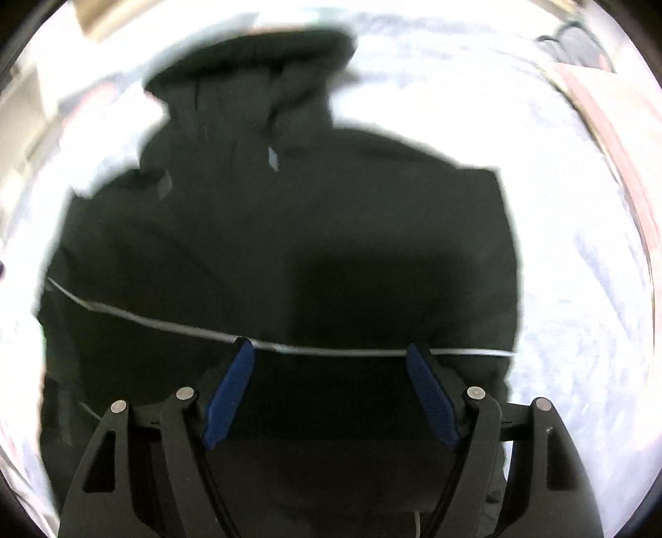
(1) Is pixel [209, 249] less than 10 inches from the camera? (Y/N)
Solution: Y
(2) How much more distant from the viewpoint is pixel [405, 207] than pixel [441, 313]? Tell me briefly.
Solution: Close to 1.0 inches.
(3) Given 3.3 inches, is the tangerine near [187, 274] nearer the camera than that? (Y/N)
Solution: I can't see the tangerine here.
(4) Point to a thin shiny silver-grey reflective strip, then give the depth in inches.
Solution: [343, 352], 6.0 inches
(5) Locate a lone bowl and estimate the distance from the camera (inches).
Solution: I can't see the lone bowl here.
